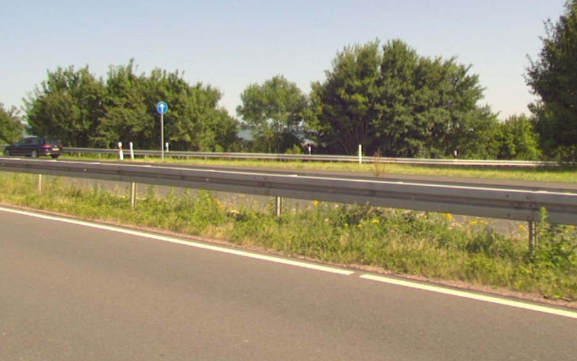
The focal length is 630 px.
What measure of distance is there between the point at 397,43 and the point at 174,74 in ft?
57.7

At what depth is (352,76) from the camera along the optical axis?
44150 millimetres

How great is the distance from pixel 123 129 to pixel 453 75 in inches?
1037

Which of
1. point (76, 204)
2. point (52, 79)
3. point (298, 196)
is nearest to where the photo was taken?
point (298, 196)

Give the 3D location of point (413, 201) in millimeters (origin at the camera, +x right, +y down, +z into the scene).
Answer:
(1484, 233, 7368)

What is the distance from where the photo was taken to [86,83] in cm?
5100

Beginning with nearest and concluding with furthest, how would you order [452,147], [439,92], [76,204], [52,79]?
[76,204] < [439,92] < [452,147] < [52,79]

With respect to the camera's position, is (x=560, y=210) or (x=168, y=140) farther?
(x=168, y=140)

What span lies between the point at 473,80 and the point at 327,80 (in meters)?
10.8

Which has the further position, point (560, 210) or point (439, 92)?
point (439, 92)

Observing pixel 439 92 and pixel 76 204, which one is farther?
pixel 439 92

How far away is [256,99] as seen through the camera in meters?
47.0

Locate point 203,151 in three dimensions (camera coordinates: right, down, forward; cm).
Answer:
(-627, -215, 4715)

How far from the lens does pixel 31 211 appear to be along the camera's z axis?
11.6m

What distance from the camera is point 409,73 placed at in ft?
144

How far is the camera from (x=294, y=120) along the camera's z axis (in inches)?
1869

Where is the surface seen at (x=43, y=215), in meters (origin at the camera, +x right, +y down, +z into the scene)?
(-4.25, 0.56, 11.28)

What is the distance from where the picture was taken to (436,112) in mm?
44174

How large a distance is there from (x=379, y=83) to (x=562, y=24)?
59.6ft

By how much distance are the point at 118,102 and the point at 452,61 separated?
26.6 m

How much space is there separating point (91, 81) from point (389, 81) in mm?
25886

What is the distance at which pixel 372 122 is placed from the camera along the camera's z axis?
167ft

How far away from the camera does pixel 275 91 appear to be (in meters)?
47.0
